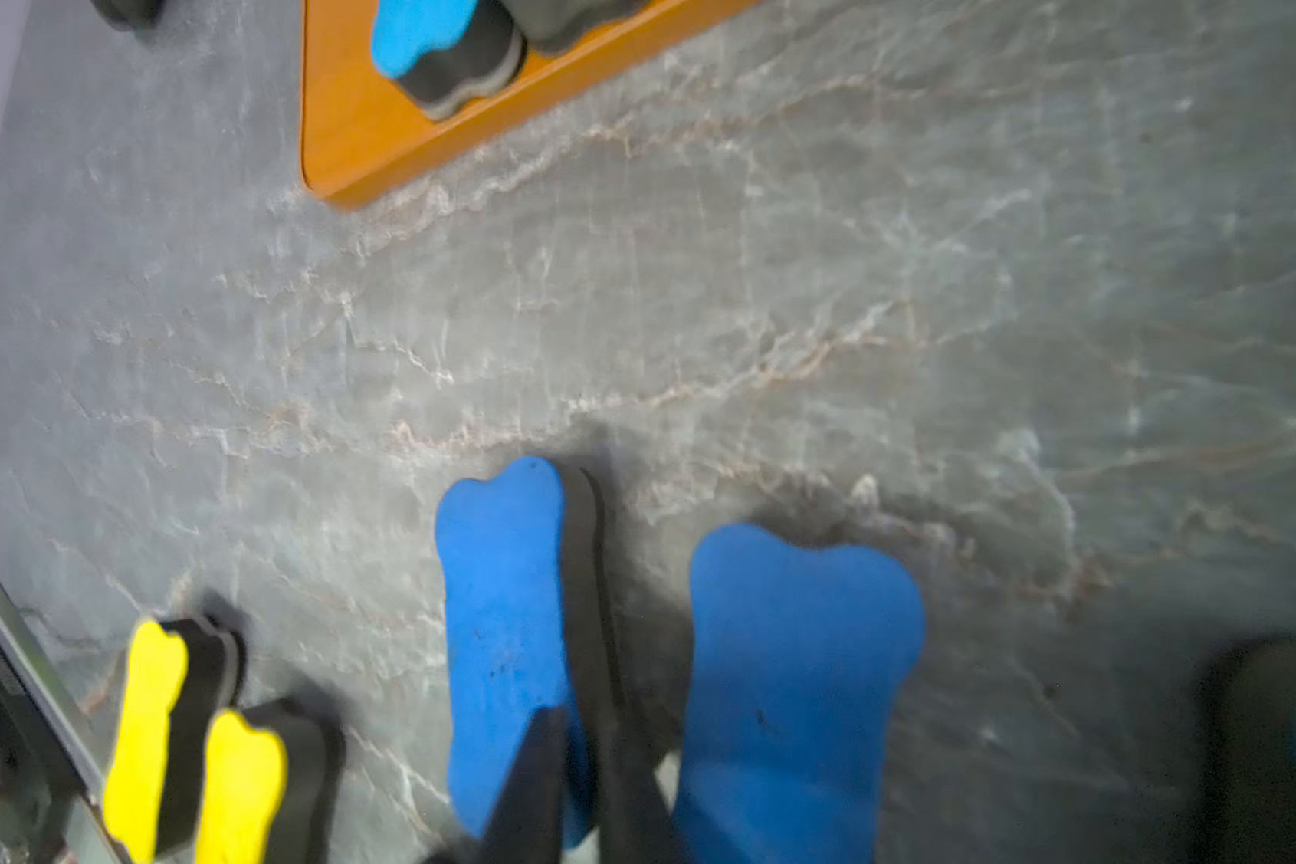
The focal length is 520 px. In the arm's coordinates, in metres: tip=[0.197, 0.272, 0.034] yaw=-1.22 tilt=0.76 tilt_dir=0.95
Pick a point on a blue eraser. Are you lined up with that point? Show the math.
Blue eraser: at (505, 622)
Going straight down, the gripper lands at: (577, 742)
Gap right in the image ~ -0.016 m
Gap up in the image ~ 0.018 m
Image right, in the arm's axes = (cos(yaw), sin(yaw)) = (cos(-1.22), sin(-1.22)) = (0.344, -0.939)
Image up, in the arm's axes = (-sin(yaw), cos(yaw)) = (0.939, 0.344)
Move = gap right * image right + gap up * image up = -0.016 * (0.344, -0.939) + 0.018 * (0.939, 0.344) = (0.011, 0.021) m
New position = tip + move = (0.197, 0.272) + (0.011, 0.021) = (0.208, 0.293) m
Length of the move = sqrt(0.011**2 + 0.021**2) = 0.024 m
Lined up (within 0.02 m)? 0.024 >= 0.02, so no
